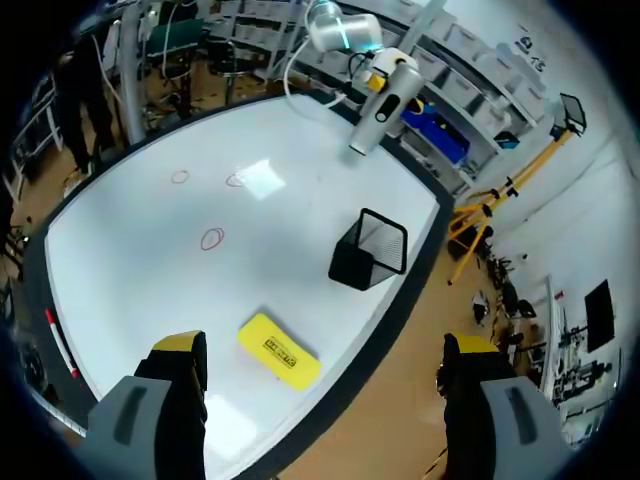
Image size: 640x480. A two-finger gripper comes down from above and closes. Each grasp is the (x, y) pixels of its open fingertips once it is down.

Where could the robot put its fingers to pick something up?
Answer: [[260, 372], [295, 335]]

